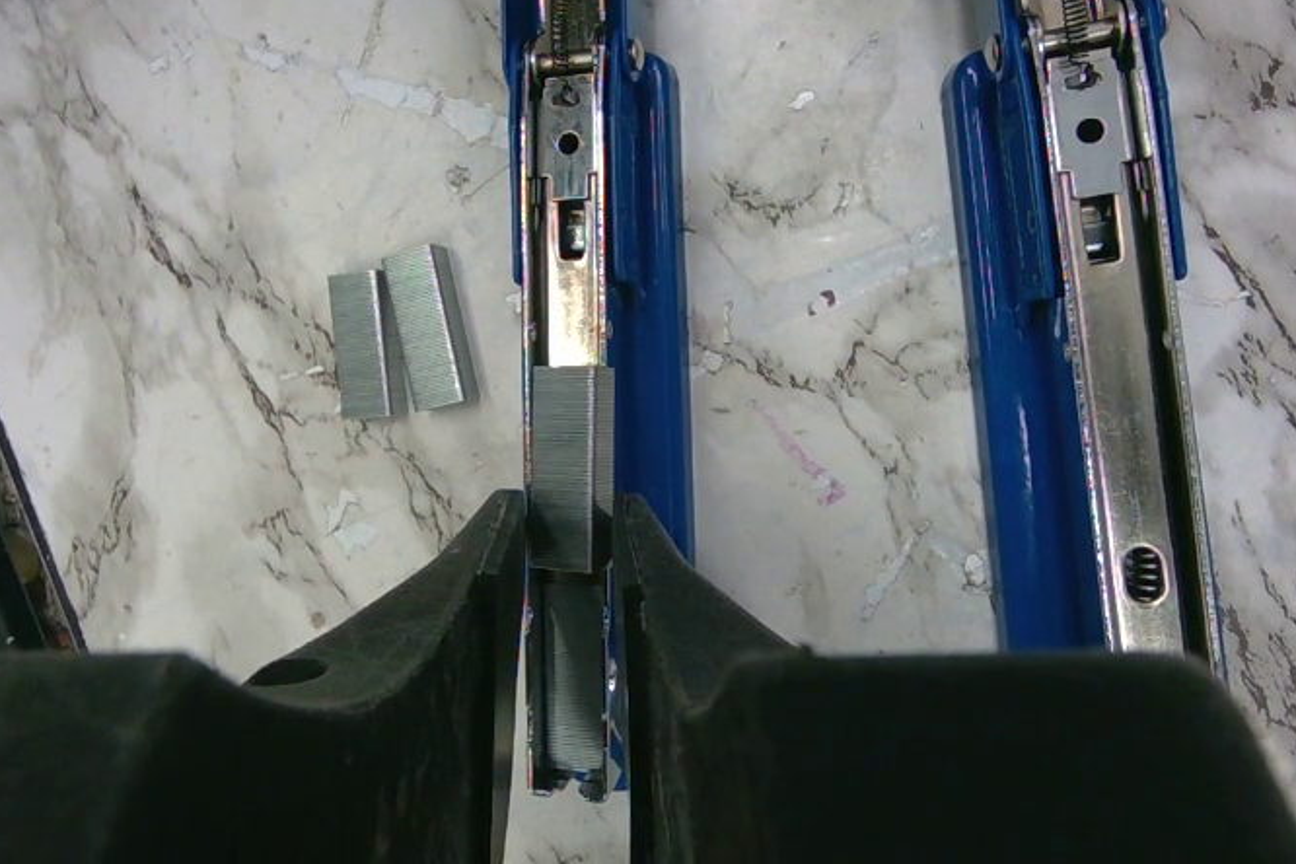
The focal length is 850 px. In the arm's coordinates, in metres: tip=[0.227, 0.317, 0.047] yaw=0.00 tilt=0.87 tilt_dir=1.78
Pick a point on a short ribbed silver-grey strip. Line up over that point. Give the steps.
Short ribbed silver-grey strip: pixel (419, 269)
Where the gripper would land: (574, 508)
Offset right in the image ≈ -0.042 m
Offset up in the image ≈ 0.047 m
Image right, in the arm's axes = (cos(yaw), sin(yaw)) = (cos(0.00), sin(0.00)) = (1.000, 0.000)
Image up, in the arm's axes = (-sin(yaw), cos(yaw)) = (0.000, 1.000)
Move = offset right × image right + offset up × image up = -0.042 × (1.000, 0.000) + 0.047 × (0.000, 1.000) = (-0.042, 0.047) m
Target = tip + move = (0.227, 0.317) + (-0.042, 0.047) = (0.185, 0.364) m
Distance to move = √((-0.042)² + 0.047²) = 0.063 m
Lined up before moving (within 0.02 m)? 0.063 ≥ 0.02, so no
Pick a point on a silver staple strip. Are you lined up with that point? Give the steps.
Silver staple strip: pixel (573, 392)
Where the gripper would land: (574, 508)
Offset right in the image ≈ -0.001 m
Offset up in the image ≈ 0.021 m
Image right, in the arm's axes = (cos(yaw), sin(yaw)) = (cos(0.00), sin(0.00)) = (1.000, 0.000)
Image up, in the arm's axes = (-sin(yaw), cos(yaw)) = (0.000, 1.000)
Move = offset right × image right + offset up × image up = -0.001 × (1.000, 0.000) + 0.021 × (0.000, 1.000) = (-0.001, 0.021) m
Target = tip + move = (0.227, 0.317) + (-0.001, 0.021) = (0.226, 0.338) m
Distance to move = √((-0.001)² + 0.021²) = 0.021 m
Lined up (within 0.02 m)? 0.021 ≥ 0.02, so no
